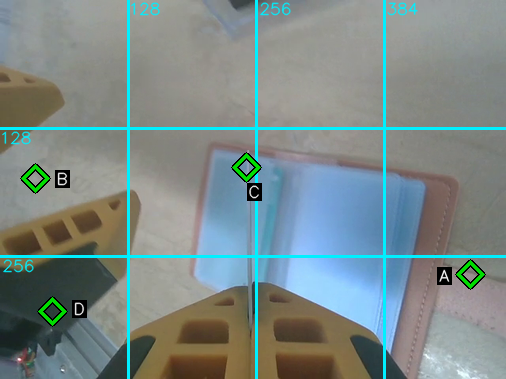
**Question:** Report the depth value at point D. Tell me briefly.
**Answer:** The depth is 12.6 cm.

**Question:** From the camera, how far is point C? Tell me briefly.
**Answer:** Depth: 20.4 cm.

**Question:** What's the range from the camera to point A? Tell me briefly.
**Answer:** Point A sits about 13.8 cm away.

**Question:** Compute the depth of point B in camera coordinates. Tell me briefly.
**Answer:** 44.8 cm, roughly.

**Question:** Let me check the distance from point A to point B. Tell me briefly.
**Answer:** Roughly 51.8 cm.

